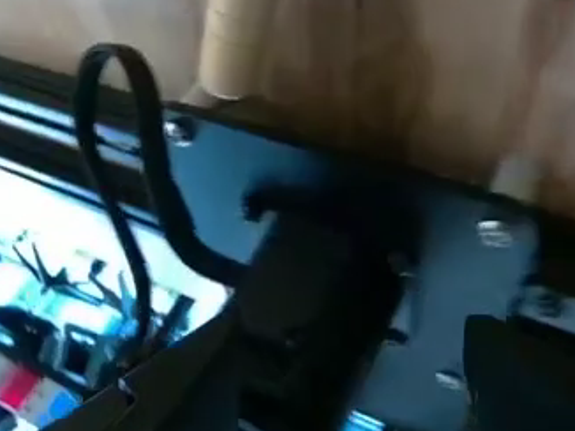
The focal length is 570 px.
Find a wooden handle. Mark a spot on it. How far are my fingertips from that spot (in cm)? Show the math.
Where the fingertips would meet: pixel (351, 346), depth ≈ 11.0 cm
Wooden handle: pixel (256, 13), depth ≈ 13.7 cm
Ahead = object depth − fingertip depth = 13.7 − 11.0 = 2.7 cm
Right of the fingertips ≈ -2.0 cm
Down from the fingertips ≈ -7.5 cm
Distance = √(ahead² + right² + down²) = √(2.7² + (-2.0)² + (-7.5)²) = 8.2 cm
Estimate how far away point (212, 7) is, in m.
0.139
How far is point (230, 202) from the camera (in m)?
0.207
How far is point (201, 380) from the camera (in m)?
0.079
